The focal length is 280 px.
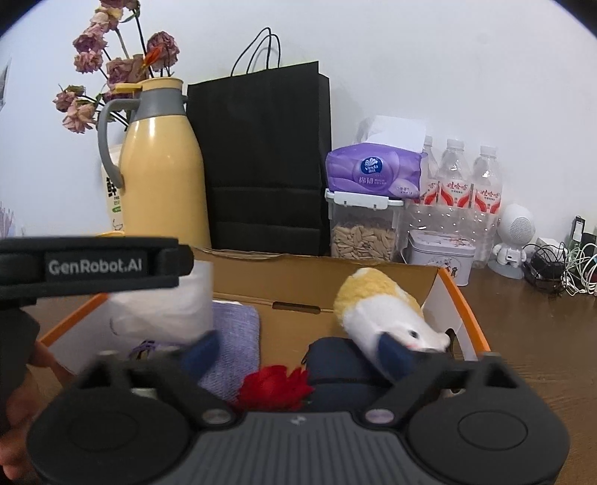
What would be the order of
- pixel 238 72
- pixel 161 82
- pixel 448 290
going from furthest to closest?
pixel 238 72
pixel 161 82
pixel 448 290

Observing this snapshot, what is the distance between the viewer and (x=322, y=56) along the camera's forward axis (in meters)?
0.41

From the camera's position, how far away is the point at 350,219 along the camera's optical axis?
0.39 metres

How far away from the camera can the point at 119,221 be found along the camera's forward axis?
45.2cm

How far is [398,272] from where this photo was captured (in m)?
0.29

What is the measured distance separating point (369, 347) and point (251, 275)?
189mm

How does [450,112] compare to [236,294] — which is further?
[450,112]

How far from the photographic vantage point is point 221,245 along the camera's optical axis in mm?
490

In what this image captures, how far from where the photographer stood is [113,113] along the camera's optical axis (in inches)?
15.70

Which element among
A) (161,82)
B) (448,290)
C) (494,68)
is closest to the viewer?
(448,290)

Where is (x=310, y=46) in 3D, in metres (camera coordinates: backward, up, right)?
(-0.399, 0.423, 0.022)

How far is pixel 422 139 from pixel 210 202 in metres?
0.37

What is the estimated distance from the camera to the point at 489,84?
33.7cm

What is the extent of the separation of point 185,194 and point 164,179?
3.9cm

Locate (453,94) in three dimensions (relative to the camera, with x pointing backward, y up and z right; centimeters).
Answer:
(-37.1, 31.8, 27.9)

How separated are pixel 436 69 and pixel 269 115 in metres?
0.32

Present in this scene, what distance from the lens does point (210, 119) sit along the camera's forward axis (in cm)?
41.3

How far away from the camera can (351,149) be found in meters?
0.37

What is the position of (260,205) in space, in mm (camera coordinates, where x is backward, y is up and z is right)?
(-443, 105, -64)

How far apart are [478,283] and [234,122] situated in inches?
19.04

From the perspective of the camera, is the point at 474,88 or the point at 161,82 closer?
the point at 161,82

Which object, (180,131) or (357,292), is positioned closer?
(357,292)
